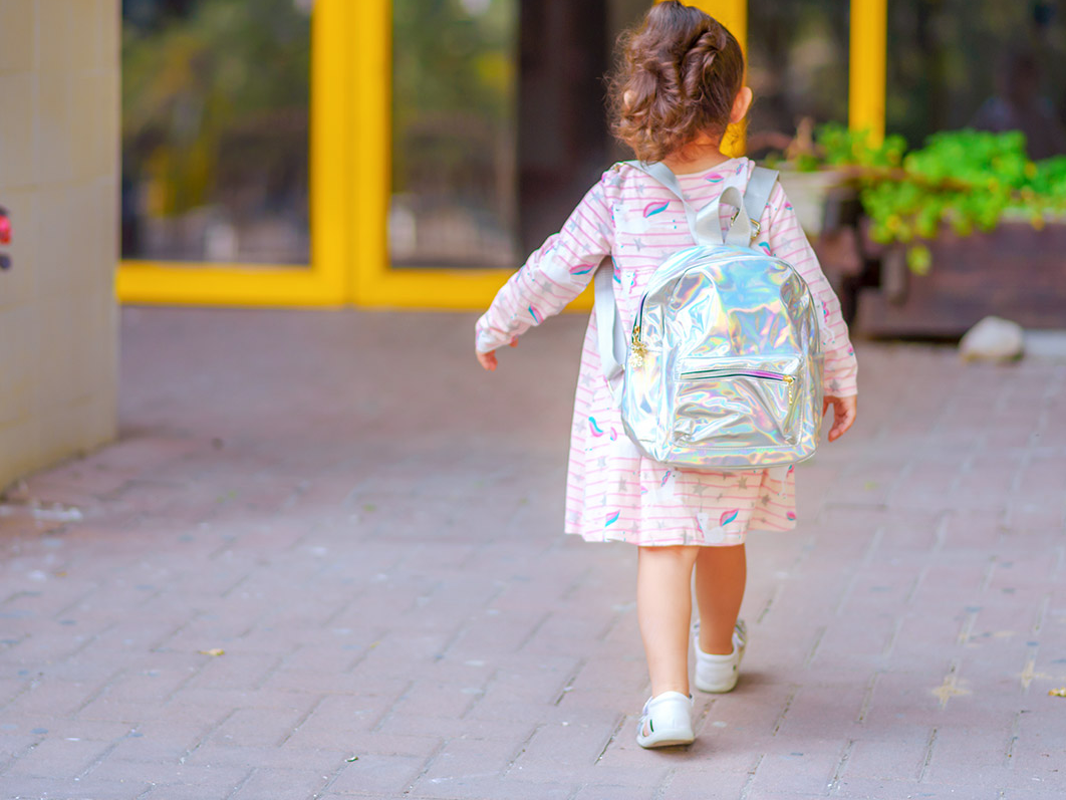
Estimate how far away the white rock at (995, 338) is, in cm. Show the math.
Opposite edges: (959, 342), (1023, 342)
Actual size ≈ 29.6 cm
Apparent size = 1023 − 959 = 64 px
Focal length ≈ 1780 px
Depth = focal length × actual size / apparent size = 1780 × 29.6 / 64 = 823.2 cm
